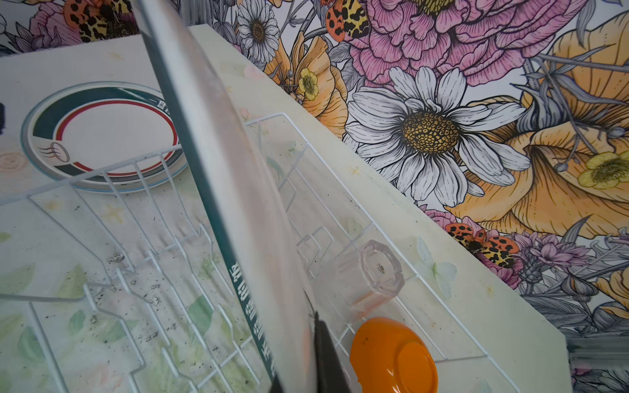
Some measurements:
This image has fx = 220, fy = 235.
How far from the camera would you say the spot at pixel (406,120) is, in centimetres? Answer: 45.0 centimetres or so.
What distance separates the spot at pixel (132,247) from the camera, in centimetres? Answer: Around 28.6 centimetres.
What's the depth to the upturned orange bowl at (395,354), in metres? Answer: 0.260 metres, roughly.
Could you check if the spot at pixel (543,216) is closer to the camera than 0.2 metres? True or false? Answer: False.
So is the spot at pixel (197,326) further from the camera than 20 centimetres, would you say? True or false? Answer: True.
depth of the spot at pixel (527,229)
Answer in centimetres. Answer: 43.6 centimetres from the camera.
